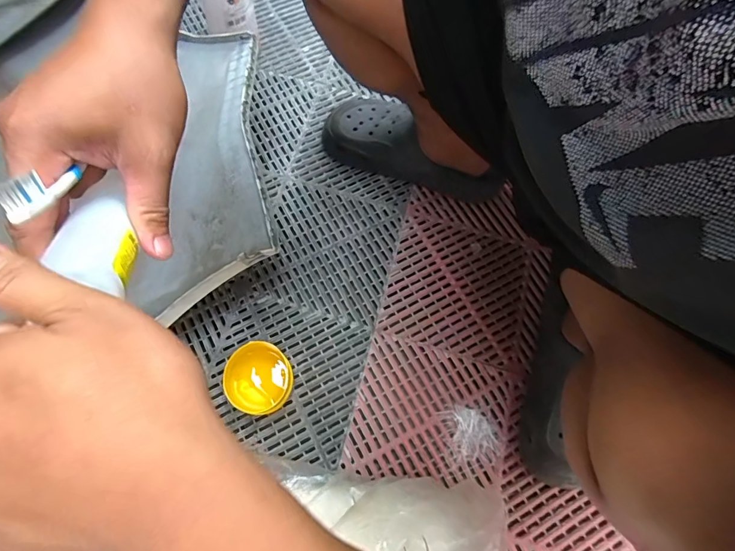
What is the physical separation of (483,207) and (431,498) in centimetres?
43.1

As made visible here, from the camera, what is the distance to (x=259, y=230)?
0.481 meters

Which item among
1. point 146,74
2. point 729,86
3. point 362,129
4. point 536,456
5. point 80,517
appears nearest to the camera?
point 80,517

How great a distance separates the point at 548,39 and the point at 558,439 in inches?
17.38

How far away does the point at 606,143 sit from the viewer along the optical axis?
26.2 cm

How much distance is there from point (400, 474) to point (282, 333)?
23.8 cm

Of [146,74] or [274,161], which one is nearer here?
[146,74]

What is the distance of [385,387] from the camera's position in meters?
0.567

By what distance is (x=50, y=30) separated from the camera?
58.2cm

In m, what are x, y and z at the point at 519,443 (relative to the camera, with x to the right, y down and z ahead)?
(0.194, 0.219, 0.564)

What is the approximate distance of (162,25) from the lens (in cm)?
21.8

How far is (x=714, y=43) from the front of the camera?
0.180m

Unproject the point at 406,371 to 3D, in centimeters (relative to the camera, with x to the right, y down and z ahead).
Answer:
(5.1, 13.2, 58.0)

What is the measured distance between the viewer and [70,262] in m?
0.202

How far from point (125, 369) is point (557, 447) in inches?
20.23

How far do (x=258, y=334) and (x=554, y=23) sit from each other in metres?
0.467

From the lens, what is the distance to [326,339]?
0.578 m

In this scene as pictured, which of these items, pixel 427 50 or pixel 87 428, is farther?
pixel 427 50

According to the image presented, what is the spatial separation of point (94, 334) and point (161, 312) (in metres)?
0.336

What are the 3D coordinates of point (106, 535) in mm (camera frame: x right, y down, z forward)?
(-87, 86, 129)

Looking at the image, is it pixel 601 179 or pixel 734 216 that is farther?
pixel 601 179

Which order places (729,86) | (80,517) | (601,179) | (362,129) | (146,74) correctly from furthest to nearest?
(362,129) > (601,179) > (146,74) > (729,86) > (80,517)

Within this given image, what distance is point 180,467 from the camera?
0.133 metres
